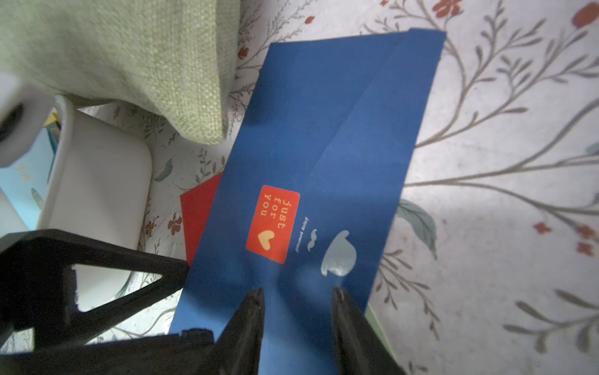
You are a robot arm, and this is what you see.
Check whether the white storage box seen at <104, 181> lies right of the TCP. no
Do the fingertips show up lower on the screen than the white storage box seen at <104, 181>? Yes.
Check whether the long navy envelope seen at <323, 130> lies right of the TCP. yes
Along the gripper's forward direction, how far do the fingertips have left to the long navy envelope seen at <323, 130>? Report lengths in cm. Estimated 5.9 centimetres.
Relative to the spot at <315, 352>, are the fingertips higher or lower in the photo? In the photo, the fingertips appear higher than the spot at <315, 352>.
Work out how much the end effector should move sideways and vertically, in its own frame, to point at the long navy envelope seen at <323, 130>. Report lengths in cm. It's 1.5 centimetres to the right and 6.0 centimetres up.
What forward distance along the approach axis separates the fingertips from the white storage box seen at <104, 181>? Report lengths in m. Approx. 0.075 metres.
